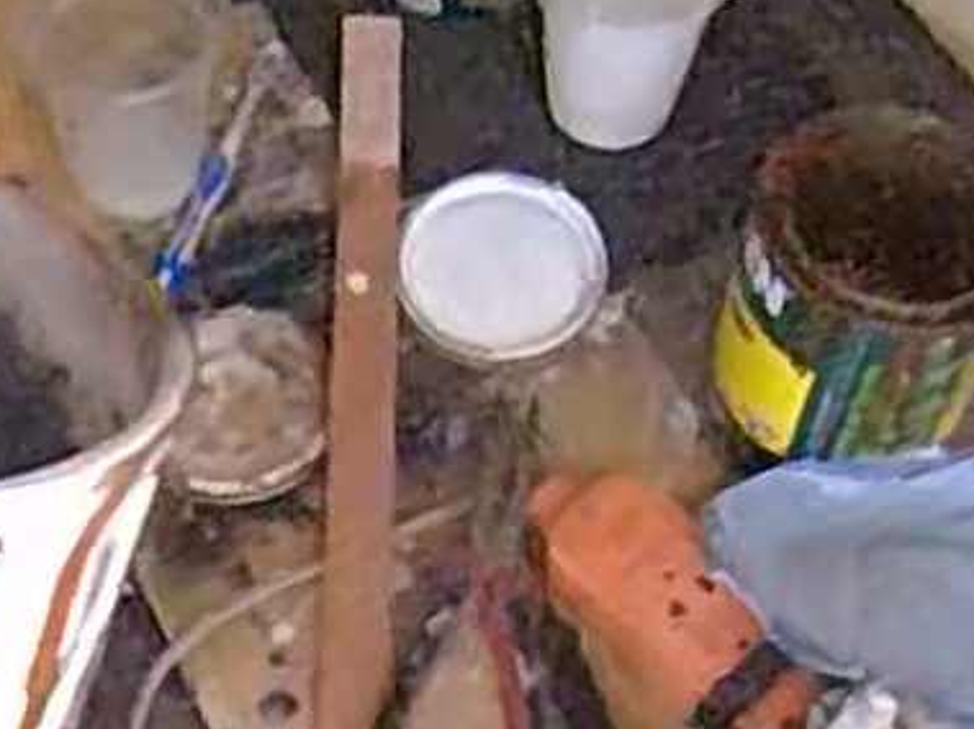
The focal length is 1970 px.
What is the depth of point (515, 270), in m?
0.847
